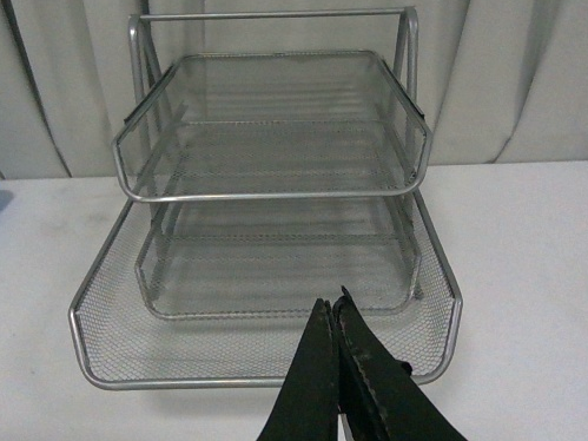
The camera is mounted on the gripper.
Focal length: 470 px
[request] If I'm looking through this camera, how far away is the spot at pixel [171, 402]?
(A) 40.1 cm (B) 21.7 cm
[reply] A
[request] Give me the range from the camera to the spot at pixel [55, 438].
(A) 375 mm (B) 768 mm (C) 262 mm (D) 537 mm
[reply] A
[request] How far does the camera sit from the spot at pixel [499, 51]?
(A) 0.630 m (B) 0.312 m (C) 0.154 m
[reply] A
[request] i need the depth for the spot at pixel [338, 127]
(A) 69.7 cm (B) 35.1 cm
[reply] A
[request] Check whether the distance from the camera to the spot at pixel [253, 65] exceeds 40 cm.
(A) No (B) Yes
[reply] B
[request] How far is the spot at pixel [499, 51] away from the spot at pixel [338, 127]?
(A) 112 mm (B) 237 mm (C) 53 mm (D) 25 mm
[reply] B
